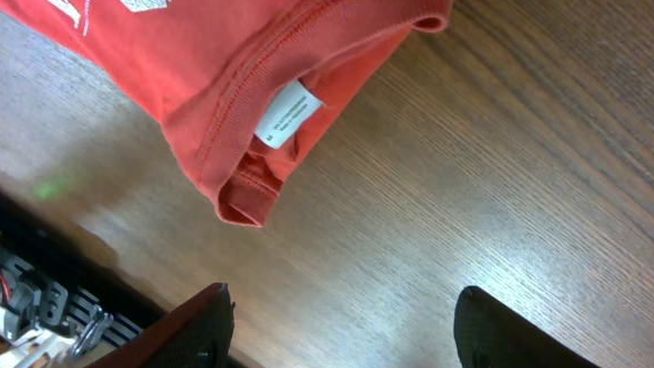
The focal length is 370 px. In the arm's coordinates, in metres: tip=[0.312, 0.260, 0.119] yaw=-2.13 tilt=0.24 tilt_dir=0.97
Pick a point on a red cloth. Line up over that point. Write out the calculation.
Red cloth: pixel (203, 37)
Going straight down, the gripper lands at: (398, 143)
Error right in the picture ≈ -0.078 m
Error up in the picture ≈ 0.059 m
Picture right, in the arm's axes = (cos(yaw), sin(yaw)) = (cos(-2.13), sin(-2.13)) = (-0.531, -0.848)
Picture up, in the arm's axes = (-sin(yaw), cos(yaw)) = (0.848, -0.531)
Move = error right × picture right + error up × picture up = -0.078 × (-0.531, -0.848) + 0.059 × (0.848, -0.531) = (0.091, 0.035) m
New position = tip + move = (0.312, 0.260) + (0.091, 0.035) = (0.403, 0.295) m
Length of the move = √(0.091² + 0.035²) = 0.097 m
Already lined up (within 0.02 m)? 0.097 ≥ 0.02, so no
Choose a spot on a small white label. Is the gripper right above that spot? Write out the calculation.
Small white label: pixel (295, 104)
Going straight down, the gripper lands at: (398, 143)
Error right in the picture ≈ -0.043 m
Error up in the picture ≈ 0.031 m
Picture right, in the arm's axes = (cos(yaw), sin(yaw)) = (cos(-2.13), sin(-2.13)) = (-0.531, -0.848)
Picture up, in the arm's axes = (-sin(yaw), cos(yaw)) = (0.848, -0.531)
Move = error right × picture right + error up × picture up = -0.043 × (-0.531, -0.848) + 0.031 × (0.848, -0.531) = (0.049, 0.020) m
New position = tip + move = (0.312, 0.260) + (0.049, 0.020) = (0.361, 0.280) m
Length of the move = √(0.049² + 0.020²) = 0.053 m
Lined up (within 0.02 m)? 0.053 ≥ 0.02, so no
